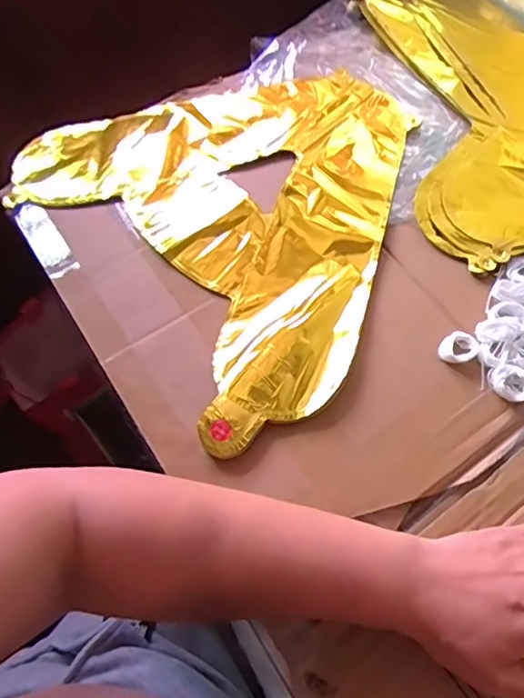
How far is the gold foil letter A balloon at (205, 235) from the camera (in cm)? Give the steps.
Edge pixels: (74, 124), (314, 414)
Actual size: about 34.6 cm
Size in the image = sqrt((314 - 74)^2 + (414 - 124)^2) = 376 px
Focal length: about 560 px
Depth = focal length * actual size / size in the image = 560 * 34.6 / 376 = 51.5 cm
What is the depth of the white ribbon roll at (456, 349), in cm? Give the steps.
Edge pixels: (437, 349), (479, 349)
Actual size: about 3.3 cm
Size in the image = 479 - 437 = 42 px
Depth = focal length * actual size / size in the image = 560 * 3.3 / 42 = 44.0 cm
